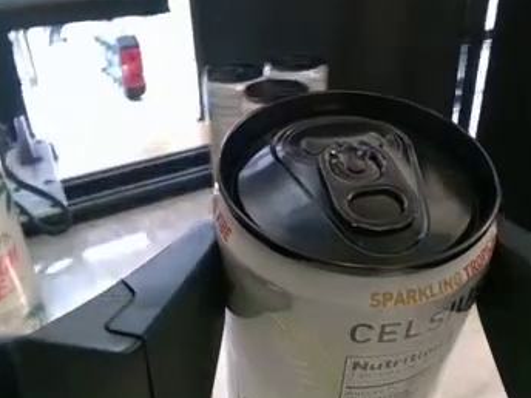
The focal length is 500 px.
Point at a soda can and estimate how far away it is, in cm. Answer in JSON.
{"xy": [292, 67], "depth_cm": 46.7}
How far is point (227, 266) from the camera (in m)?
0.09
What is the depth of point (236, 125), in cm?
10.1
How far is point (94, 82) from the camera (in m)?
3.04
